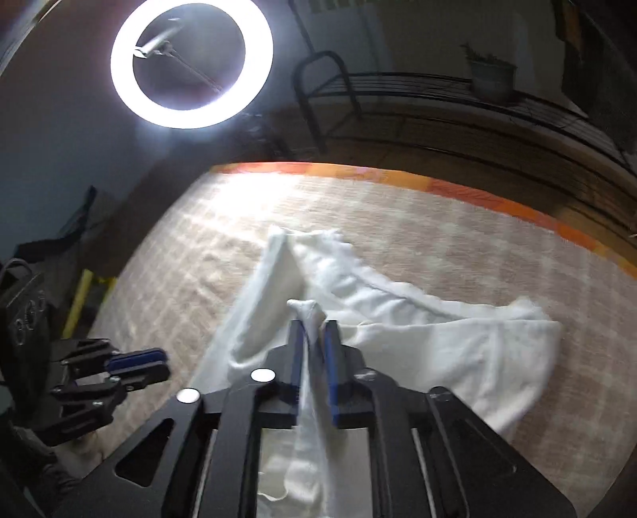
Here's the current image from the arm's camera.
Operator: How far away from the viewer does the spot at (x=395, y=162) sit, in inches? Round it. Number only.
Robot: 29
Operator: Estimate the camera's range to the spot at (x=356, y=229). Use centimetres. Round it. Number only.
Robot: 22
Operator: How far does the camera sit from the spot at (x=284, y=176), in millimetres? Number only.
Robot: 318
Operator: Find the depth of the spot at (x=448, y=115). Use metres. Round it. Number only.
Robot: 0.79
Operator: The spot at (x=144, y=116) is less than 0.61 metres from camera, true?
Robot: Yes.
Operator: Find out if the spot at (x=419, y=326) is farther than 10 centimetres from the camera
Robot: Yes.
